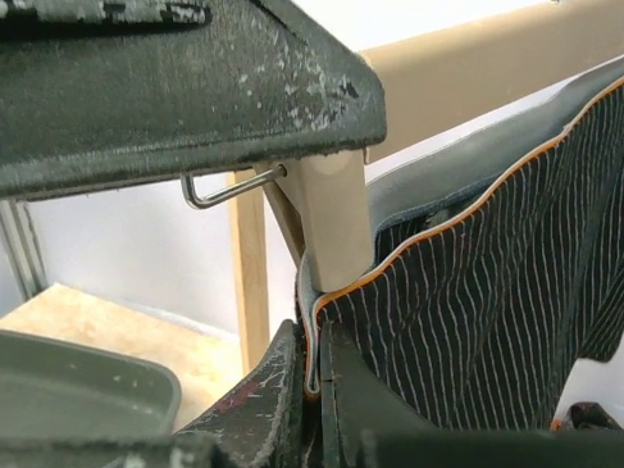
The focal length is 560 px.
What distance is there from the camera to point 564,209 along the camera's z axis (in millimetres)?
193

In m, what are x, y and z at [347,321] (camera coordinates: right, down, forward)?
(0.009, 0.022, 0.141)

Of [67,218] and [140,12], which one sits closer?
[140,12]

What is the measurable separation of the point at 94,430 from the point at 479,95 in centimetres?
61.1

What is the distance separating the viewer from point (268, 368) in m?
0.11

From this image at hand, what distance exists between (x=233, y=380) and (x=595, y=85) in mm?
587

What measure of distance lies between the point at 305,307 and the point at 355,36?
1.402ft

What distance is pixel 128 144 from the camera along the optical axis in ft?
0.28

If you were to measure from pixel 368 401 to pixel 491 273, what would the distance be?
99 mm

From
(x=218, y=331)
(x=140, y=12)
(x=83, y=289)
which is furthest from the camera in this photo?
(x=83, y=289)

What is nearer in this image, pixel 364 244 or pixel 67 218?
pixel 364 244

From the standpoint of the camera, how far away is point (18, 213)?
2.718ft

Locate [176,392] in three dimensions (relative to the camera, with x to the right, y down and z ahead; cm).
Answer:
(-14.6, 17.2, 59.7)

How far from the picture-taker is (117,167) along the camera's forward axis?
81 millimetres

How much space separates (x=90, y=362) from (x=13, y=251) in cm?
29.6

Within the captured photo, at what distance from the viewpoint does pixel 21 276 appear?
871mm

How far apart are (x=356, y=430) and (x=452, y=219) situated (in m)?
0.09

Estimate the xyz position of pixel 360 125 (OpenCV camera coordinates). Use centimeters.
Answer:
(0.9, -1.9, 9.9)

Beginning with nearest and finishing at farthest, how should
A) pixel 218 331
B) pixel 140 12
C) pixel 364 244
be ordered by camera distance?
pixel 140 12
pixel 364 244
pixel 218 331

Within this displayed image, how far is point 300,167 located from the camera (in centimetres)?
12.1

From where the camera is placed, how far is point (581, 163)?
0.635ft

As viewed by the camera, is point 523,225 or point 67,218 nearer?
point 523,225

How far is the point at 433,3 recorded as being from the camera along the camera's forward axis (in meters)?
0.47
